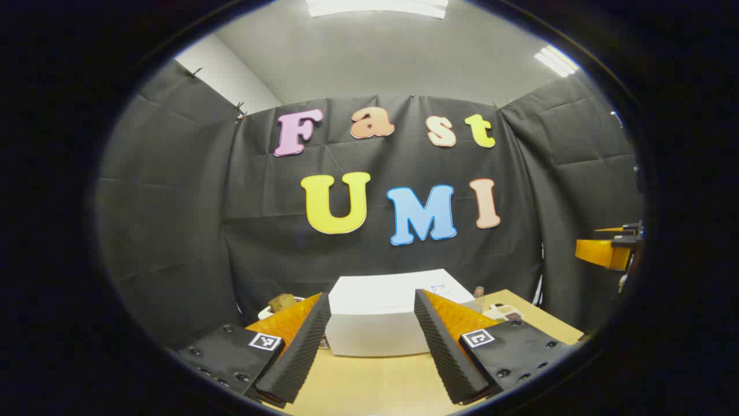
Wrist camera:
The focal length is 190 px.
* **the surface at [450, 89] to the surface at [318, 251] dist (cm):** 270.4
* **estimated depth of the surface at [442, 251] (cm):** 90.2
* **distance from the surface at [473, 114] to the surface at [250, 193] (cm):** 158.3
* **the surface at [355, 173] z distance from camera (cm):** 92.8
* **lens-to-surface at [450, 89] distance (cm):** 183.0
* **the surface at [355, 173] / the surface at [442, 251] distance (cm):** 65.3
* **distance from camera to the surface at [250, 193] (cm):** 85.2
